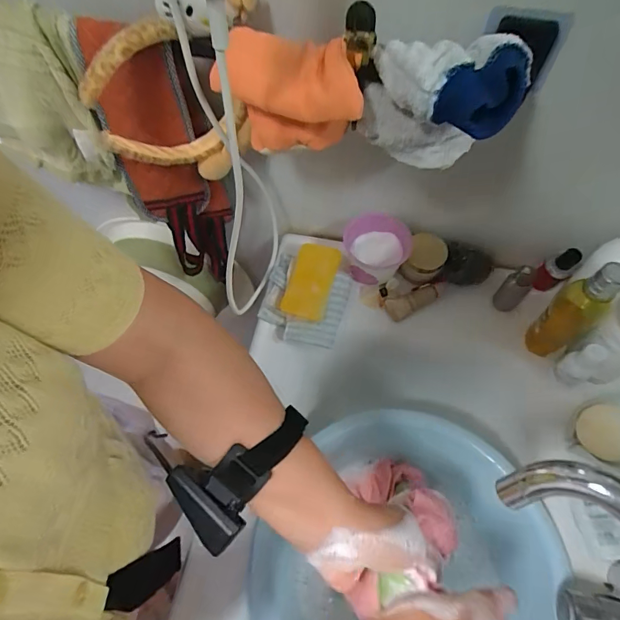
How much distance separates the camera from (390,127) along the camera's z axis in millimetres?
370

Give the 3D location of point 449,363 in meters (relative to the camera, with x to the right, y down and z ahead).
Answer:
(0.200, 0.077, 0.593)

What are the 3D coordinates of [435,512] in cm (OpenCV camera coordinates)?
(11.4, 18.2, 37.1)

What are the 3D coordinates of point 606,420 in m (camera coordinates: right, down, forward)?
(0.326, 0.121, 0.453)

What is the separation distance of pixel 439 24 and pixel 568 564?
591 mm

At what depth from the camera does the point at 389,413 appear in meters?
0.520

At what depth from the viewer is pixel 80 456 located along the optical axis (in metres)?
0.247

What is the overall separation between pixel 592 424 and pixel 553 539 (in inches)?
5.15

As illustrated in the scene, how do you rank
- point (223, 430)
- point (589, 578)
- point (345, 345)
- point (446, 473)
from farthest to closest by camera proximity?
1. point (345, 345)
2. point (446, 473)
3. point (589, 578)
4. point (223, 430)

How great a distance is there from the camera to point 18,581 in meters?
0.205

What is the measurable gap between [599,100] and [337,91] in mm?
301

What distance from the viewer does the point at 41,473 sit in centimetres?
21.4

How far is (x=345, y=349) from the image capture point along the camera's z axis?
579mm

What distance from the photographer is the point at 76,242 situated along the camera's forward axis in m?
0.235

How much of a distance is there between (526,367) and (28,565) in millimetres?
578

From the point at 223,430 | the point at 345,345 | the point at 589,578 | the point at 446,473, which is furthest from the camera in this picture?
the point at 345,345

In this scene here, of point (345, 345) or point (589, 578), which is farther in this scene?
point (345, 345)

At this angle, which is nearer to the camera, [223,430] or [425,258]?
[223,430]

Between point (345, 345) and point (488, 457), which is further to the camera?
point (345, 345)

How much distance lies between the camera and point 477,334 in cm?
57.4

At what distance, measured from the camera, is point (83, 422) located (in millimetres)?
249

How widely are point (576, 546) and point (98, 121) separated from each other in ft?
2.188

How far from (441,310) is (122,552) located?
17.75 inches
